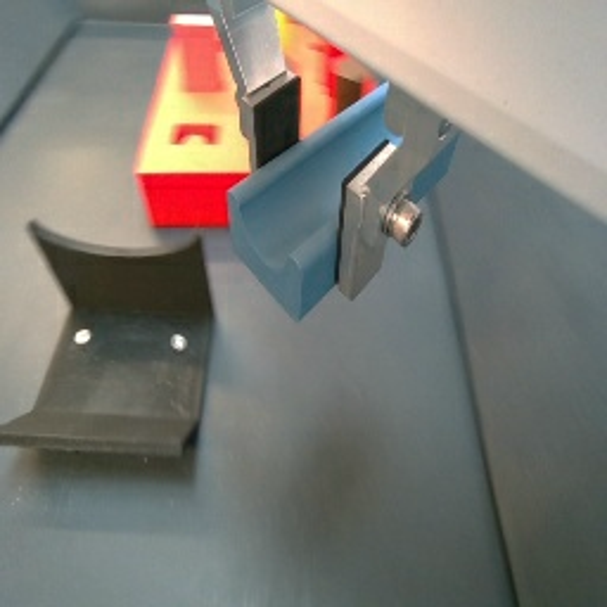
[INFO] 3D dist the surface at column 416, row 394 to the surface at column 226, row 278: 17.7 centimetres.
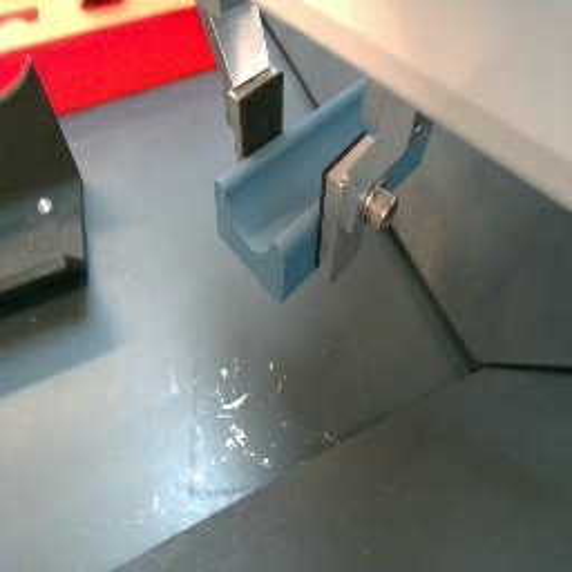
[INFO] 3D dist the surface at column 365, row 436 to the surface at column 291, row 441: 3.8 centimetres.
